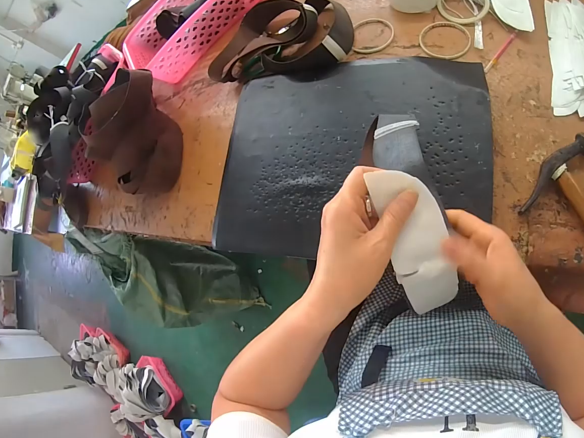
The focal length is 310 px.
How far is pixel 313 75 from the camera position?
1.551ft

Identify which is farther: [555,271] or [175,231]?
[175,231]

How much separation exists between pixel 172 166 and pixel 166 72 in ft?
0.833

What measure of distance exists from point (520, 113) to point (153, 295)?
1.003 m

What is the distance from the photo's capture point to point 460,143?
34.4 centimetres

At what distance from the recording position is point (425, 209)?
250mm

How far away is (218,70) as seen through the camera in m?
0.559

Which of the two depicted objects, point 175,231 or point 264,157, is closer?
point 264,157

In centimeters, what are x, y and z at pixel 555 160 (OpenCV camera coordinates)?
(31.4, -7.9, 27.1)

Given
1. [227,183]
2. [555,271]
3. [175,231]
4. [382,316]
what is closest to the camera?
[555,271]

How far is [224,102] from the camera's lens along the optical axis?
1.905 ft

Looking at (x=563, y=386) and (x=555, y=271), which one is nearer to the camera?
(x=563, y=386)

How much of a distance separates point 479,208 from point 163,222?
0.568m

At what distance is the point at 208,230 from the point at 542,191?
52.0 cm

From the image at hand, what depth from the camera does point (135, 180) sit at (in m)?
0.561

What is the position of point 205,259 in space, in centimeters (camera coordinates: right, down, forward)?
(-34.0, 15.0, 116.9)

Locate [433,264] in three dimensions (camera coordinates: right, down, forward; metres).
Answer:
(0.126, 0.041, 0.256)

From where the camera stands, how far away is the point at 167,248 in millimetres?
1091

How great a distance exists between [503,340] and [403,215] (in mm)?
242

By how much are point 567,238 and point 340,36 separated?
45.2 cm

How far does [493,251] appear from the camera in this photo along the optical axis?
0.745 feet

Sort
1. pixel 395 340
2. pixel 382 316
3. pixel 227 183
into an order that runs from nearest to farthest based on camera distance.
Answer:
pixel 395 340, pixel 382 316, pixel 227 183

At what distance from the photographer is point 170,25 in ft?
2.331
